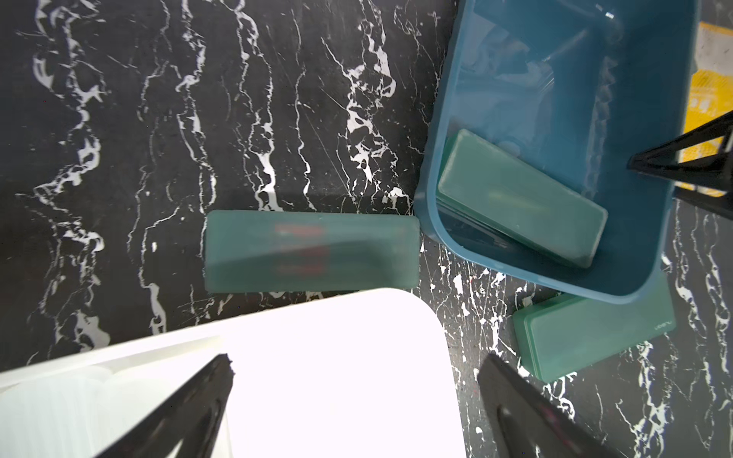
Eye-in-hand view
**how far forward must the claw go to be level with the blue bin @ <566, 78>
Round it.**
roughly 29cm

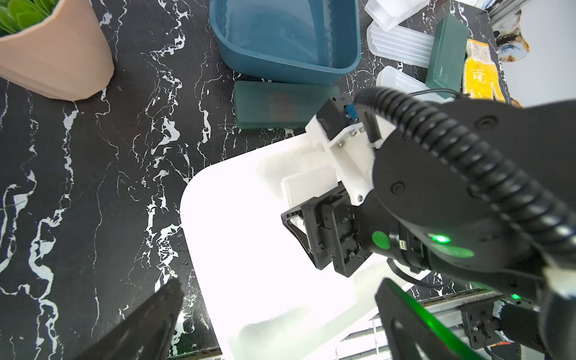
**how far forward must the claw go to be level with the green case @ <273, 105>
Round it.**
roughly 28cm

